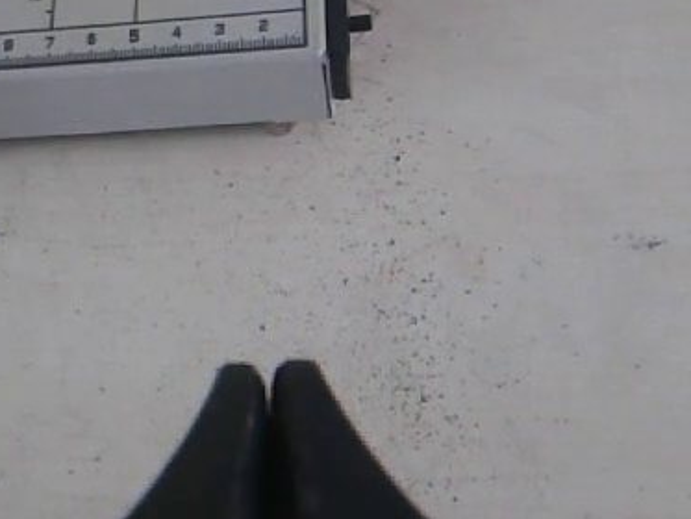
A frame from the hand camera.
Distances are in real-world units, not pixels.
dist the point at (x=564, y=4) to the point at (x=352, y=482)?
=> Somewhere around 7.3 in.
Taking 20 in as the threshold, is the point at (x=564, y=4) beyond it from the camera? (yes/no)
=> no
Compared with the point at (x=206, y=297), is the point at (x=176, y=514) farther from the camera? (yes/no)
=> no
